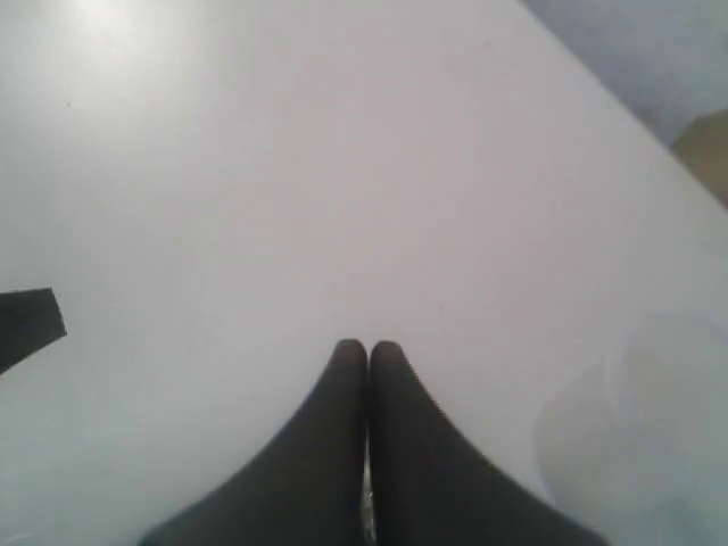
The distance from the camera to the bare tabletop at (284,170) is 53 centimetres.
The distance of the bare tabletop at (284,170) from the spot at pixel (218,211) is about 8 centimetres.
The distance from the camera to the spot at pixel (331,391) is 9 centimetres.
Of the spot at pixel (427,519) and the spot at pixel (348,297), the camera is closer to the spot at pixel (427,519).
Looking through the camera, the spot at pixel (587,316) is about 50 centimetres away.
